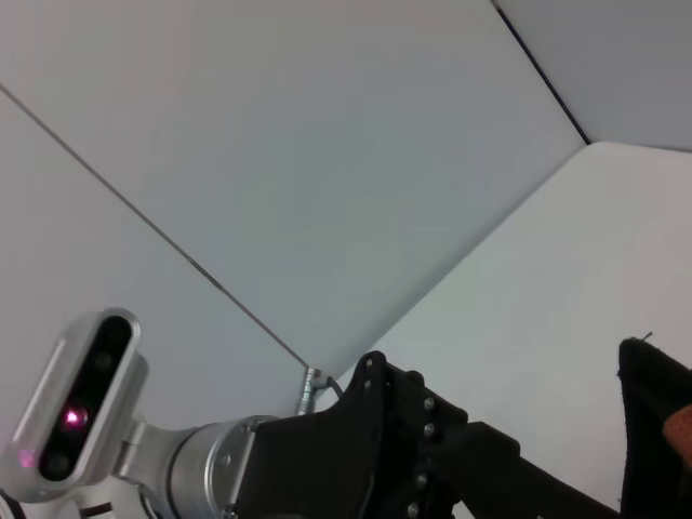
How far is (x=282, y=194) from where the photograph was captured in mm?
694

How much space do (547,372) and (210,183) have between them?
371 mm

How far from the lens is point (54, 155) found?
615 millimetres

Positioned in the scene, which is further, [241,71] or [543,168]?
[543,168]

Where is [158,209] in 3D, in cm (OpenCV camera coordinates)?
(-19.5, -5.2, 65.7)

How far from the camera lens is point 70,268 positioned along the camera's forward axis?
64.6cm

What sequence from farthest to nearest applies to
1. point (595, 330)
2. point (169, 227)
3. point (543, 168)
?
point (543, 168) > point (169, 227) > point (595, 330)

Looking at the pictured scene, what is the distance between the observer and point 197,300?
695 millimetres

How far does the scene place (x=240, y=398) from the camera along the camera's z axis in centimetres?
74.1

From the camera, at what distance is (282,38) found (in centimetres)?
65.0

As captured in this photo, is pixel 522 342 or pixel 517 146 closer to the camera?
pixel 522 342

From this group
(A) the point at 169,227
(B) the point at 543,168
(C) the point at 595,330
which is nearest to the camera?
(C) the point at 595,330

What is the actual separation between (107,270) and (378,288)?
0.295 metres

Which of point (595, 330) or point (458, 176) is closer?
point (595, 330)

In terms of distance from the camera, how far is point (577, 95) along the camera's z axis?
0.744 m

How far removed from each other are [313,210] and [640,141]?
1.190 feet

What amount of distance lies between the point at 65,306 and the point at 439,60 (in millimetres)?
463

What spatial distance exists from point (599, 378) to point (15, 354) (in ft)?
1.777

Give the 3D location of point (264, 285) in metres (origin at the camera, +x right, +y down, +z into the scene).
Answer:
(-0.097, 0.027, 0.715)

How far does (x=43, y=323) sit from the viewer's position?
2.141ft

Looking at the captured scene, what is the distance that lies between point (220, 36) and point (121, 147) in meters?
0.142

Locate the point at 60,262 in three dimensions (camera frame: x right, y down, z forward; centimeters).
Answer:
(-28.5, 0.1, 64.2)

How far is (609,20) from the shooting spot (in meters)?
0.605
